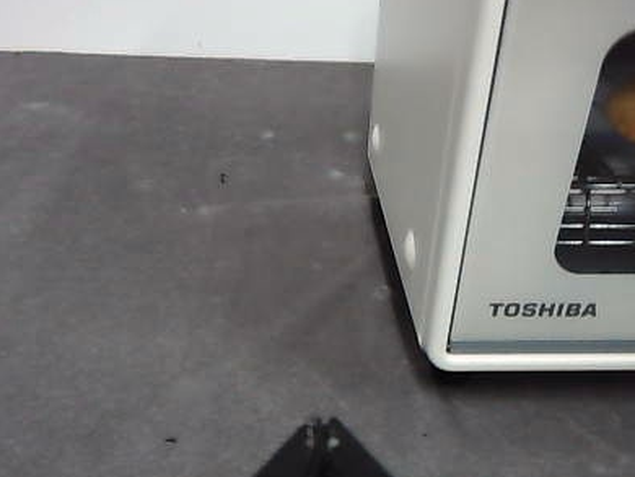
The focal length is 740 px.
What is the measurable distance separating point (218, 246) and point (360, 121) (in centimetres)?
22.0

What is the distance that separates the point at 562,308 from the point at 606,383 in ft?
0.214

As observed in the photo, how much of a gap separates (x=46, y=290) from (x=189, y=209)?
109 millimetres

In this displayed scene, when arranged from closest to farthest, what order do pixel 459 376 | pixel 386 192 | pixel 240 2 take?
pixel 459 376
pixel 386 192
pixel 240 2

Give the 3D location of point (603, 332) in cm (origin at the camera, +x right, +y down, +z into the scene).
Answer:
(11.0, 3.7, 28.3)

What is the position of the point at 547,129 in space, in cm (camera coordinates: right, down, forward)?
(7.4, -3.5, 24.1)

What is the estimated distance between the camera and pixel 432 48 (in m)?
0.278

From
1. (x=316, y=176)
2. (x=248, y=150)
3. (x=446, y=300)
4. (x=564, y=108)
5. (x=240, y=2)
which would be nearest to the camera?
(x=564, y=108)

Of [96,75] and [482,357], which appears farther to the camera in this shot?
[96,75]

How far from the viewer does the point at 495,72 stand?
0.232 m

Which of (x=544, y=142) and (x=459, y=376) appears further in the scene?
(x=459, y=376)

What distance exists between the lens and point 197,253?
405mm

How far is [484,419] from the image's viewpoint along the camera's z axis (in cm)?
29.7

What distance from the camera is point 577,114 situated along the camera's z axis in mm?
238

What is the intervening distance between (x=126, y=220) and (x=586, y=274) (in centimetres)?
26.8

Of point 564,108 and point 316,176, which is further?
point 316,176

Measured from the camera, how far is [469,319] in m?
0.278

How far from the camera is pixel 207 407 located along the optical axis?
0.298 m

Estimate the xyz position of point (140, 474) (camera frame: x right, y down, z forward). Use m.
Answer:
(-0.065, 0.087, 0.266)

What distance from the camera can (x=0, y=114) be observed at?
0.576 meters

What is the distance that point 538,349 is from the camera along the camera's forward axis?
0.285 meters

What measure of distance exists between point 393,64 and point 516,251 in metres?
0.144

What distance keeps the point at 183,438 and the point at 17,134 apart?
34.4cm
